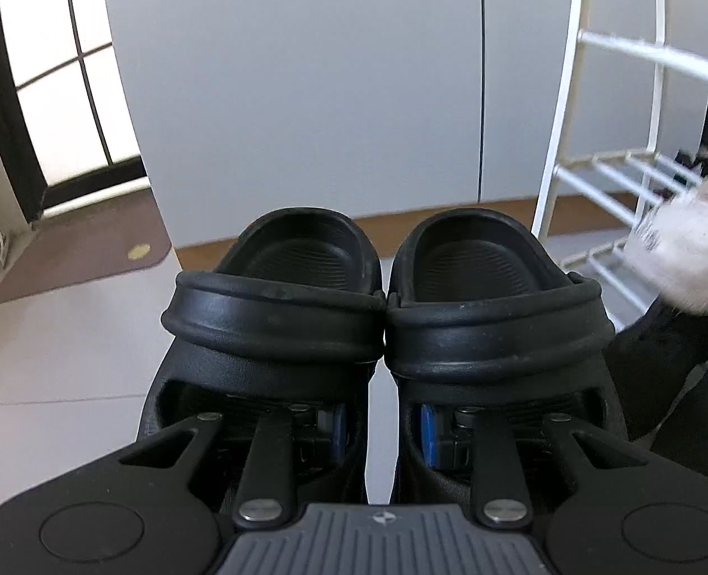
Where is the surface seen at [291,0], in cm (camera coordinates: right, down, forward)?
(-8.2, -34.5, 41.3)

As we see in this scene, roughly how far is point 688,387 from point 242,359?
436 mm

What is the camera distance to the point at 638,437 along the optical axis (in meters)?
0.317

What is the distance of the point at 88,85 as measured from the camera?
861mm

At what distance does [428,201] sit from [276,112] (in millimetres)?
260

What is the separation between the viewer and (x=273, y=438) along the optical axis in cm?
7.9

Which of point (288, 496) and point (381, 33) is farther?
point (381, 33)

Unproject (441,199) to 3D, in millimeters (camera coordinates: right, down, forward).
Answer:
(132, -134, 612)

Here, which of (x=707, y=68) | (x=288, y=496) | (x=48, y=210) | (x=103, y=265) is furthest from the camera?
(x=48, y=210)

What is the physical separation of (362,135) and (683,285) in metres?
0.435

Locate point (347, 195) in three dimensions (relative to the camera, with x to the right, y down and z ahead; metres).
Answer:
(-0.010, -0.133, 0.594)

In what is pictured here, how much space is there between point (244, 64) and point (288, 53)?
0.188 ft

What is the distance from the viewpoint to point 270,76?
0.473m

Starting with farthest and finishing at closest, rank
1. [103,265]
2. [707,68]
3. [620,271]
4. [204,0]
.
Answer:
[103,265] → [620,271] → [204,0] → [707,68]

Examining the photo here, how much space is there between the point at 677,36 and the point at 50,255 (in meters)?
1.433

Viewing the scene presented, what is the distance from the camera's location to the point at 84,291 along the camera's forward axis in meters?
0.726

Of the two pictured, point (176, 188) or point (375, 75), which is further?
point (176, 188)

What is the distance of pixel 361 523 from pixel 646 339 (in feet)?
1.347

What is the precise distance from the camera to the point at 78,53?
0.795 meters

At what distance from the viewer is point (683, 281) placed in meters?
0.218

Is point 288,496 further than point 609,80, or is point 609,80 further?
point 609,80

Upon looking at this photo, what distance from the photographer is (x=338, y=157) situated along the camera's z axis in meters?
0.555

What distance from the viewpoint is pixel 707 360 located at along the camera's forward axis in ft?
1.046
